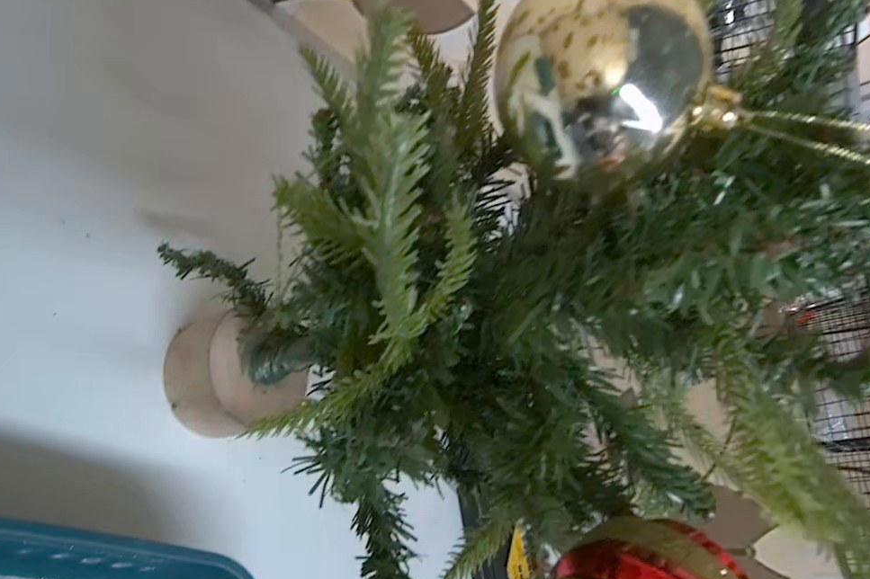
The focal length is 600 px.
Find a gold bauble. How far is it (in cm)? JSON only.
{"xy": [607, 43], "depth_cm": 14.7}
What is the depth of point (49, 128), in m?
0.350
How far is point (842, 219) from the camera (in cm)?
18.4
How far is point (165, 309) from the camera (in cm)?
38.6
